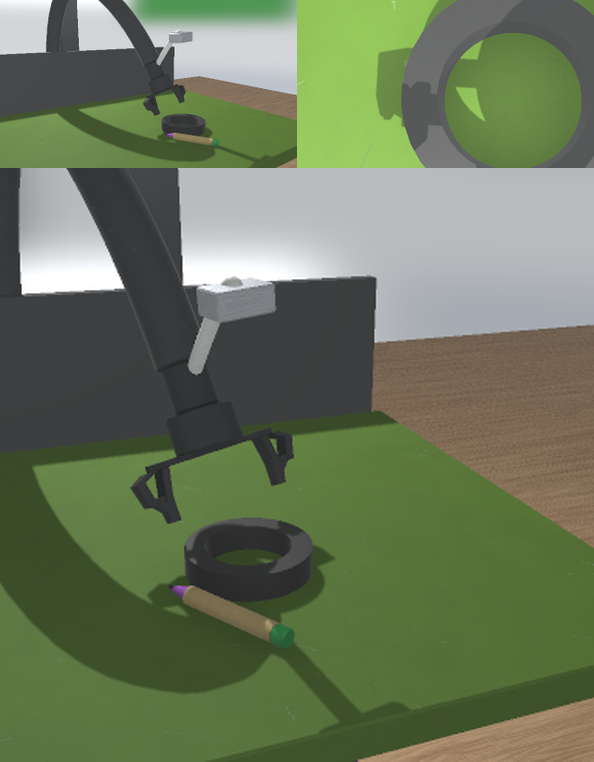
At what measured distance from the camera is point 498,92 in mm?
219

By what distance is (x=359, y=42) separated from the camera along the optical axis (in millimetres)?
235

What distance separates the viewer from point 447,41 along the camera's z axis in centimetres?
20.2

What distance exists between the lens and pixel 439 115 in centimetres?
20.1

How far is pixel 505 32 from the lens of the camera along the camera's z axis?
0.22 meters

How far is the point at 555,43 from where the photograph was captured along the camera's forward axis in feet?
0.69
